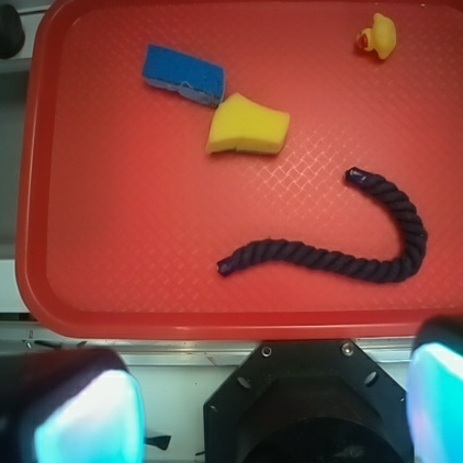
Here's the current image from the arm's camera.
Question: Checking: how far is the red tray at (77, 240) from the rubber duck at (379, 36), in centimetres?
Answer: 29.0 centimetres.

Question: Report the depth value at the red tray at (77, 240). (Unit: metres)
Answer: 0.285 metres.

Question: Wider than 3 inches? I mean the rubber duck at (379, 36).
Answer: No.

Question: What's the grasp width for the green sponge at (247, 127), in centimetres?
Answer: 3.8 centimetres.

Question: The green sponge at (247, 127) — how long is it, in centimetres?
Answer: 5.6 centimetres.

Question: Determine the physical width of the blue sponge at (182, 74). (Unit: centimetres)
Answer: 2.9 centimetres.

